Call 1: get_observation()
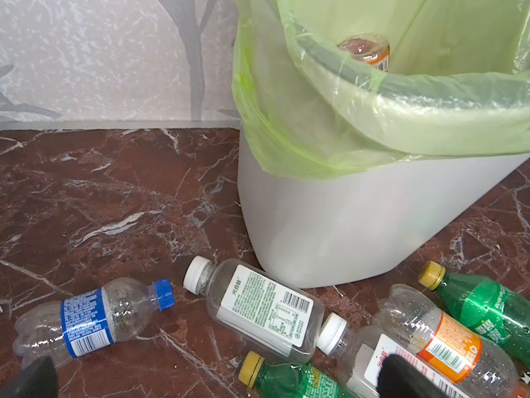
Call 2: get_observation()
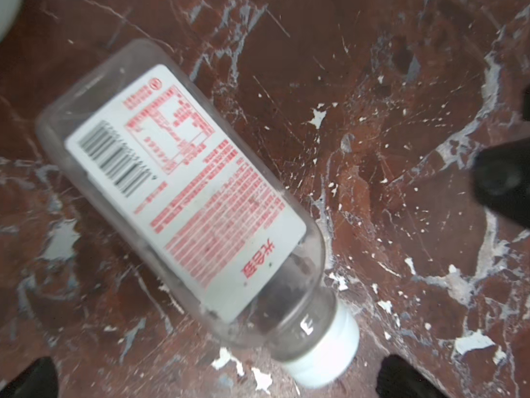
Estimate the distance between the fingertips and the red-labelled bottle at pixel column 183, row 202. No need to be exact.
6 cm
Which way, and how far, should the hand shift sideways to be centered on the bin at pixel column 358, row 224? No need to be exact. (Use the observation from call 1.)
12 cm right
